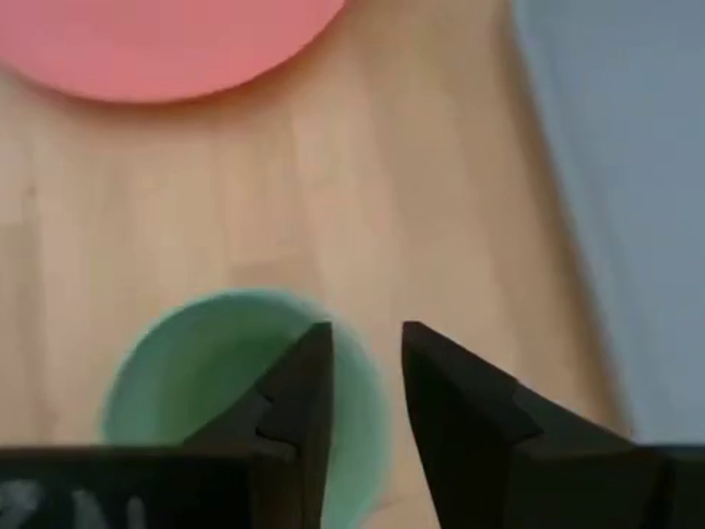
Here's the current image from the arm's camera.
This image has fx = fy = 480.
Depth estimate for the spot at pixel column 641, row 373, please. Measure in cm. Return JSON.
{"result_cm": 26.1}
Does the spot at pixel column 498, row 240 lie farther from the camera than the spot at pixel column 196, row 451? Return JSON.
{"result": true}
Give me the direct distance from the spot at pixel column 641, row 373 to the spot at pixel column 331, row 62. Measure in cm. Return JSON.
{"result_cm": 24.4}
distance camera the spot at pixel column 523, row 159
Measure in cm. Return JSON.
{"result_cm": 28.2}
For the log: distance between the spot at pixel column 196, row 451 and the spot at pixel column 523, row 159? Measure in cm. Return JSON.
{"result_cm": 28.2}
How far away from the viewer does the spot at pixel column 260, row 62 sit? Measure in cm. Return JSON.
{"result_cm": 26.0}
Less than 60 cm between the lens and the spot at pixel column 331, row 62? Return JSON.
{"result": true}
